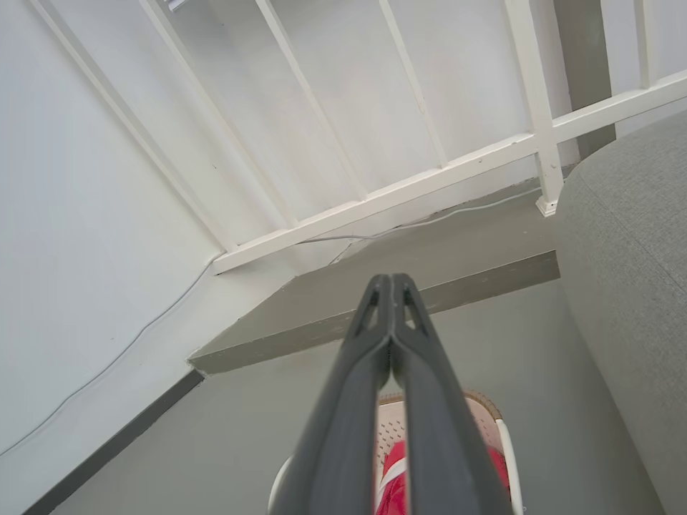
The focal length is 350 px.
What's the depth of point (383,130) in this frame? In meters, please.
The camera is 0.952 m from point (383,130).

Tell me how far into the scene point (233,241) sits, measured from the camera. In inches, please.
The depth is 37.2 in.

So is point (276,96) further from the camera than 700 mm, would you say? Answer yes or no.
Yes.

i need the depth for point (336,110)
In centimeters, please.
Depth: 94.3 cm.

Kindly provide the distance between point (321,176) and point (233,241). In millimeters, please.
Close to 311 mm.

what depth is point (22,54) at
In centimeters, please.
71.3 cm, roughly.

